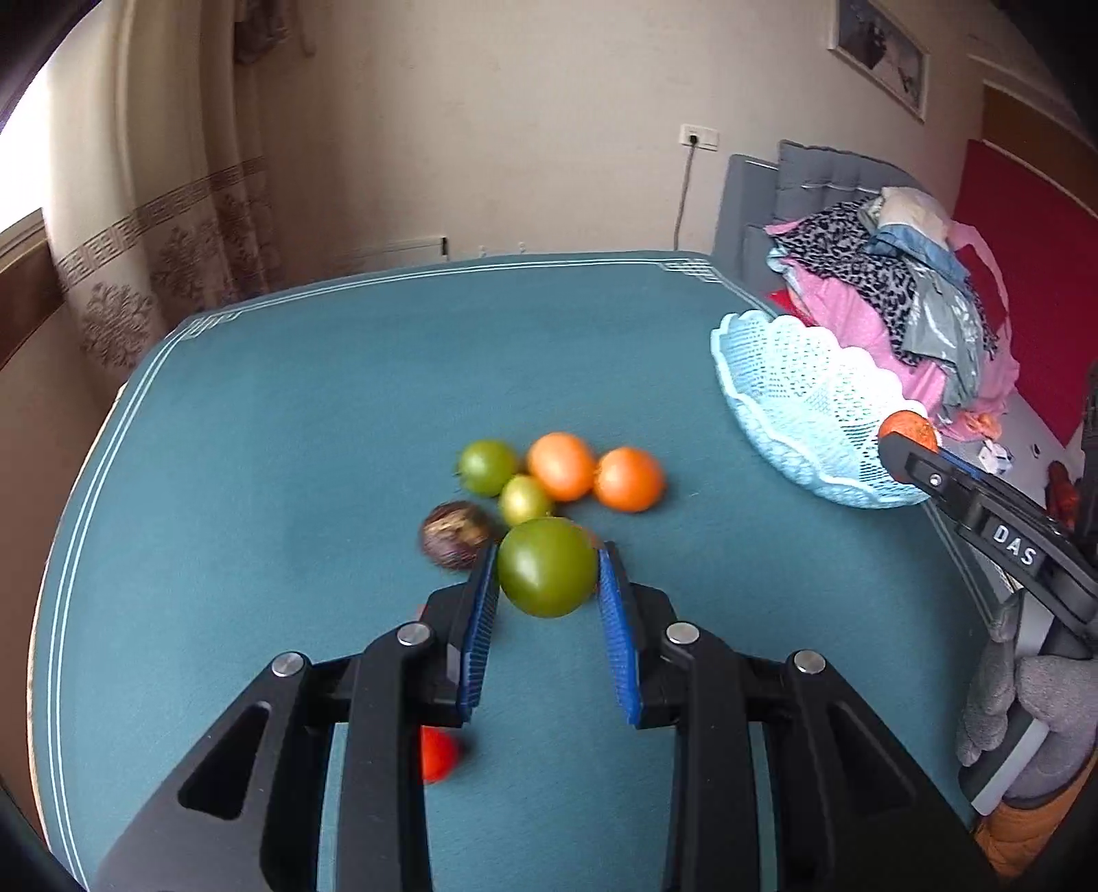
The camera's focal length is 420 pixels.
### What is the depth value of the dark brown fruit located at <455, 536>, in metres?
about 0.209 metres

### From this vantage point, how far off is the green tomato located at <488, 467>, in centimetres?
about 23.6 centimetres

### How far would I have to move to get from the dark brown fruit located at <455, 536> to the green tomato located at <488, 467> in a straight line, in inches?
about 1.8 inches

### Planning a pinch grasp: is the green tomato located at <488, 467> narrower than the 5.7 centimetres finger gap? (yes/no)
yes

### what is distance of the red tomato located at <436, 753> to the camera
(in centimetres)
about 13.8 centimetres

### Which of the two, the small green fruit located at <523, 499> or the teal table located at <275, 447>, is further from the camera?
the teal table

